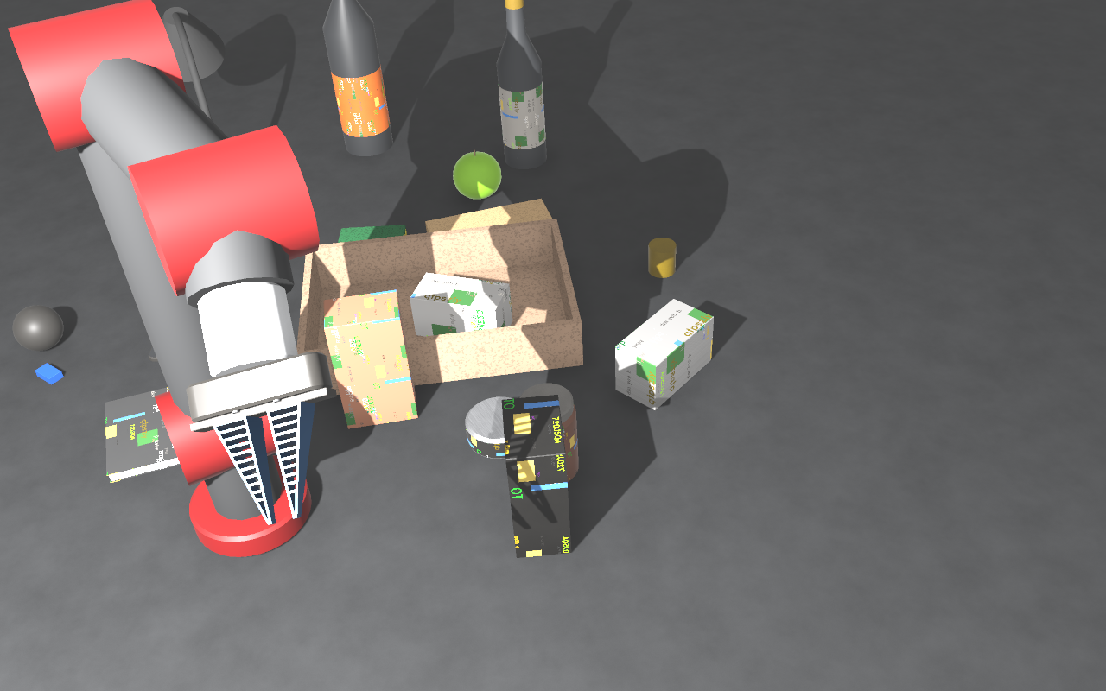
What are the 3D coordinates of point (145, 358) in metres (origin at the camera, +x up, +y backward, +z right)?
(-0.019, -1.509, -0.586)

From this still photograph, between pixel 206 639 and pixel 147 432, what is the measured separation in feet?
1.14

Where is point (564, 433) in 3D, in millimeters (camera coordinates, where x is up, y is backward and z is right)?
(-102, -1224, 14)

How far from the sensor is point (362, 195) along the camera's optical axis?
182.6 cm

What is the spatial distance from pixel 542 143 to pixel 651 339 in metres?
0.62

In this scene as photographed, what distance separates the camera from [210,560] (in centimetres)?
121.9

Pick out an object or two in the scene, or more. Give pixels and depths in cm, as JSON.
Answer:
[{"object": "cylinder", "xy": [662, 257], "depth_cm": 157.5}, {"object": "ball", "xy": [38, 327], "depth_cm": 149.3}]

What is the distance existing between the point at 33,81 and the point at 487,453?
67.7 centimetres

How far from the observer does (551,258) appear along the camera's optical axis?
1.64 metres

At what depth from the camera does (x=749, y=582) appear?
1.16 meters

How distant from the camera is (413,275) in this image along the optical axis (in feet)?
5.33

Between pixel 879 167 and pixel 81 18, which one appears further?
pixel 879 167

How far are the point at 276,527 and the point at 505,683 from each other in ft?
1.09

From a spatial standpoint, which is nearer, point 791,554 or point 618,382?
point 791,554

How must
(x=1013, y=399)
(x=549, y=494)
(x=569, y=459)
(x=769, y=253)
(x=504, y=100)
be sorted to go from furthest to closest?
1. (x=504, y=100)
2. (x=769, y=253)
3. (x=1013, y=399)
4. (x=569, y=459)
5. (x=549, y=494)

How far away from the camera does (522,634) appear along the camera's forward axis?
1120 millimetres

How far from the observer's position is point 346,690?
3.538 ft

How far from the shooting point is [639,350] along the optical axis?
1.35 m
